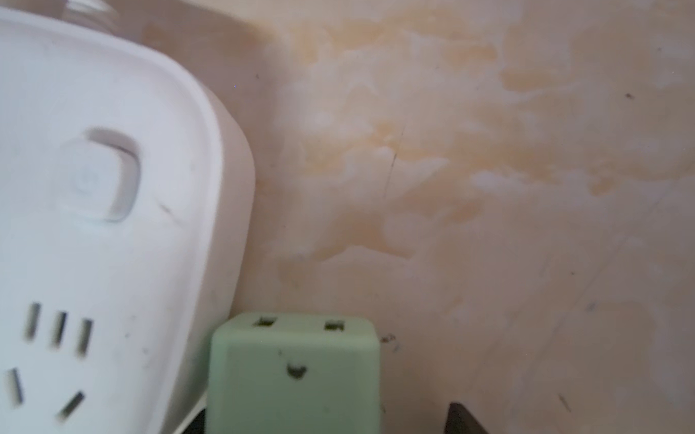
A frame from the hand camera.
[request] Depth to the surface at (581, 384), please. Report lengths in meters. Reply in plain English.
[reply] The camera sees the surface at (581, 384) at a depth of 0.10 m.
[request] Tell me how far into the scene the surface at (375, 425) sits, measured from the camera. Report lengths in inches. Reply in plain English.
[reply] The depth of the surface at (375, 425) is 3 in.
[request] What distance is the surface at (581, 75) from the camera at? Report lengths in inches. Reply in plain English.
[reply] The z-distance from the camera to the surface at (581, 75) is 4 in.
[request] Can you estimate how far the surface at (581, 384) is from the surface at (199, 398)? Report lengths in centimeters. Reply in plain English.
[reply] A string stretched from the surface at (199, 398) to the surface at (581, 384) would measure 11 cm.
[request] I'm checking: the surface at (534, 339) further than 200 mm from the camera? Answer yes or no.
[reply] No
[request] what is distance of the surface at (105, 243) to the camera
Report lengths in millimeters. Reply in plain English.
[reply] The surface at (105, 243) sits 71 mm from the camera.
